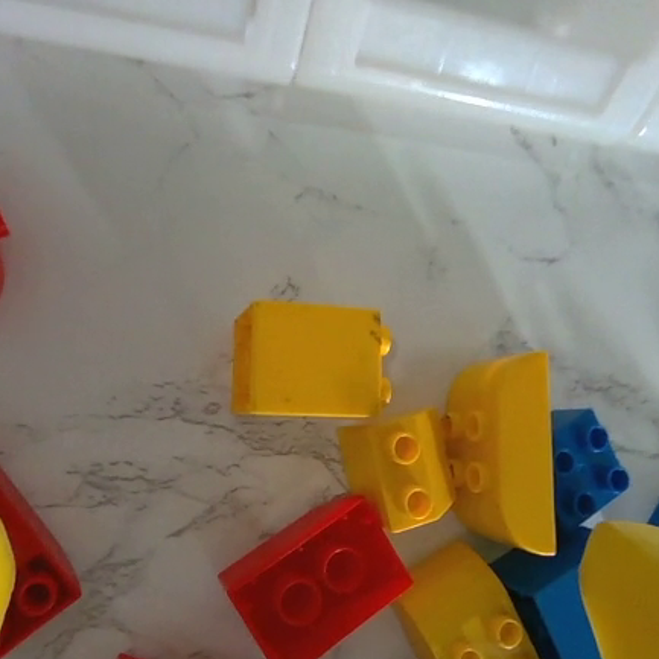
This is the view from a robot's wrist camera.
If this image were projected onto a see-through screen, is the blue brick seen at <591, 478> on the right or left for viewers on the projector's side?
right
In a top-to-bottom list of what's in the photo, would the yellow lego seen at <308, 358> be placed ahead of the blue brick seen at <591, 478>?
yes
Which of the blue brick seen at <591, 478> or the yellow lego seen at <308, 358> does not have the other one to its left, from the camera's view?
the yellow lego
